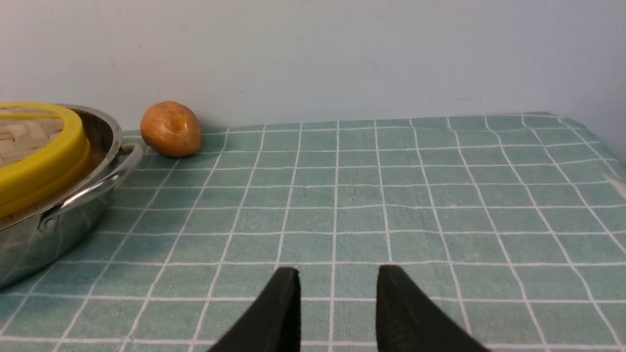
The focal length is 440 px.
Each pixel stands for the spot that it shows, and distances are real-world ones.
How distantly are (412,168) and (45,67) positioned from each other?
1.598ft

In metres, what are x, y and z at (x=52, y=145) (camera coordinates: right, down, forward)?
(-0.225, -0.032, 0.371)

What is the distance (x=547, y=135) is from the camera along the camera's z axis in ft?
1.655

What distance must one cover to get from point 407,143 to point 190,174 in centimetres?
25.7

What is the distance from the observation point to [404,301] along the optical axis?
0.093 meters

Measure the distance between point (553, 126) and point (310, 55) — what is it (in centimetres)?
29.8

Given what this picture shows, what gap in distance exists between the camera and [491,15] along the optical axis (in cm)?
49.5

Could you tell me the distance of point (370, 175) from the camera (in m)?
0.472

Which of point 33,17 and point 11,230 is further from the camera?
point 33,17

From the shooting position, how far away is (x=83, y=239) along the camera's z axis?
1.379 feet

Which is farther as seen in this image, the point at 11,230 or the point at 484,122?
the point at 484,122

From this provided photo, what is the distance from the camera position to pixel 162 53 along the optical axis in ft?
1.816

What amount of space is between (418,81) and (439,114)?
0.054m

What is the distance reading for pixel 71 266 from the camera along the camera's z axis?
390mm

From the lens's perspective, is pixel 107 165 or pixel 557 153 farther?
pixel 557 153

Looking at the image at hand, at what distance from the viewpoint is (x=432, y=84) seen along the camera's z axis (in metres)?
0.547

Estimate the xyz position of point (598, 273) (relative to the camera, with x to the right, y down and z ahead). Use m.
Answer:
(0.198, 0.064, 0.320)
